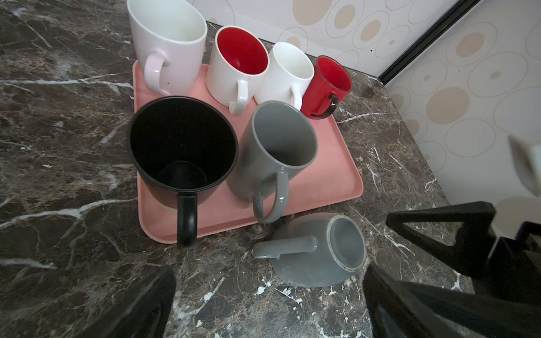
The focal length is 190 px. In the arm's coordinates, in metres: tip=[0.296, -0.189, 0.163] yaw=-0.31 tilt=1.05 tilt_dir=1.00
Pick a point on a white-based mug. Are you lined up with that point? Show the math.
White-based mug: at (168, 25)
Spot straight below the gripper: (209, 283)
Offset right in the picture ≈ -0.107 m
Offset up in the picture ≈ 0.268 m
Picture right, in the arm's axes = (cos(yaw), sin(yaw)) = (cos(-0.31), sin(-0.31)) = (0.952, -0.305)
Picture up, in the arm's axes = (-sin(yaw), cos(yaw)) = (0.305, 0.952)
Move = offset right × picture right + offset up × picture up = -0.107 × (0.952, -0.305) + 0.268 × (0.305, 0.952) = (-0.020, 0.288) m
New position = tip + move = (0.296, -0.189) + (-0.020, 0.288) = (0.276, 0.099) m
Length of the move = √((-0.020)² + 0.288²) = 0.289 m
Lined up (within 0.02 m)? 0.289 ≥ 0.02, so no
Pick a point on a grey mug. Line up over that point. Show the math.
Grey mug: at (314, 251)
Spot straight below the gripper: (209, 283)
Offset right in the picture ≈ 0.084 m
Offset up in the picture ≈ 0.025 m
Picture right, in the arm's axes = (cos(yaw), sin(yaw)) = (cos(-0.31), sin(-0.31)) = (0.952, -0.305)
Picture up, in the arm's axes = (-sin(yaw), cos(yaw)) = (0.305, 0.952)
Move = offset right × picture right + offset up × picture up = 0.084 × (0.952, -0.305) + 0.025 × (0.305, 0.952) = (0.088, -0.002) m
New position = tip + move = (0.296, -0.189) + (0.088, -0.002) = (0.384, -0.191) m
Length of the move = √(0.088² + (-0.002)²) = 0.088 m
Lined up already (within 0.02 m)? 0.088 ≥ 0.02, so no
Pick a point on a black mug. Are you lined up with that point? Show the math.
Black mug: at (181, 136)
Spot straight below the gripper: (209, 283)
Offset right in the picture ≈ -0.061 m
Offset up in the picture ≈ 0.133 m
Picture right, in the arm's axes = (cos(yaw), sin(yaw)) = (cos(-0.31), sin(-0.31)) = (0.952, -0.305)
Picture up, in the arm's axes = (-sin(yaw), cos(yaw)) = (0.305, 0.952)
Move = offset right × picture right + offset up × picture up = -0.061 × (0.952, -0.305) + 0.133 × (0.305, 0.952) = (-0.018, 0.145) m
New position = tip + move = (0.296, -0.189) + (-0.018, 0.145) = (0.278, -0.044) m
Length of the move = √((-0.018)² + 0.145²) = 0.146 m
Lined up (within 0.02 m)? 0.146 ≥ 0.02, so no
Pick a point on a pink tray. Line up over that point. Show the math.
Pink tray: at (329, 182)
Spot straight below the gripper: (209, 283)
Offset right in the picture ≈ 0.199 m
Offset up in the picture ≈ 0.157 m
Picture right, in the arm's axes = (cos(yaw), sin(yaw)) = (cos(-0.31), sin(-0.31)) = (0.952, -0.305)
Picture up, in the arm's axes = (-sin(yaw), cos(yaw)) = (0.305, 0.952)
Move = offset right × picture right + offset up × picture up = 0.199 × (0.952, -0.305) + 0.157 × (0.305, 0.952) = (0.237, 0.089) m
New position = tip + move = (0.296, -0.189) + (0.237, 0.089) = (0.533, -0.100) m
Length of the move = √(0.237² + 0.089²) = 0.253 m
Lined up already (within 0.02 m)? 0.253 ≥ 0.02, so no
